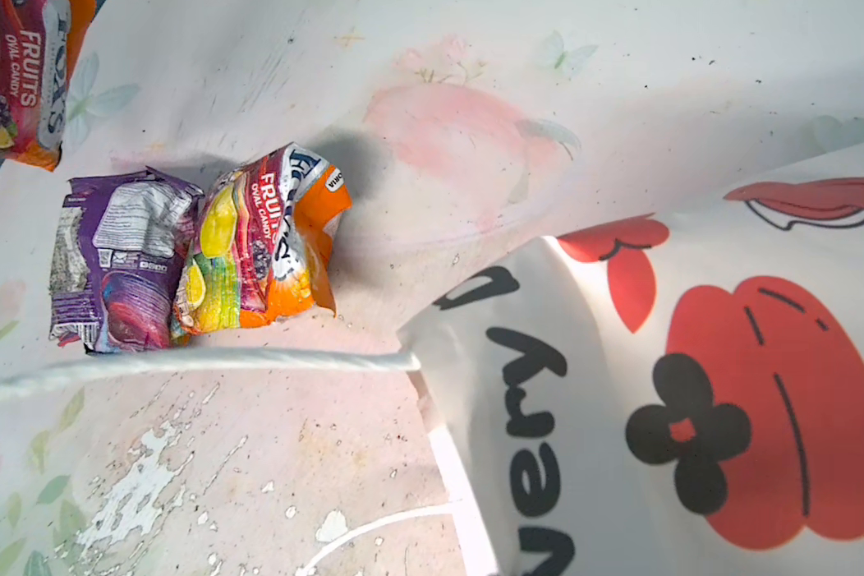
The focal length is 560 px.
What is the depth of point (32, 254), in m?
0.491
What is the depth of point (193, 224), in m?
0.399
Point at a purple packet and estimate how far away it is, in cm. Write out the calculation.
Position in the image: (123, 234)
Opposite edges: (111, 352), (133, 173)
Span in the image = √((133 - 111)² + (352 - 173)²) = 180 px
Actual span ≈ 12.2 cm
Distance from the camera = focal length · actual span / span in the image = 560 · 12.2 / 180 = 38.0 cm
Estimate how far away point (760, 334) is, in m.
0.118
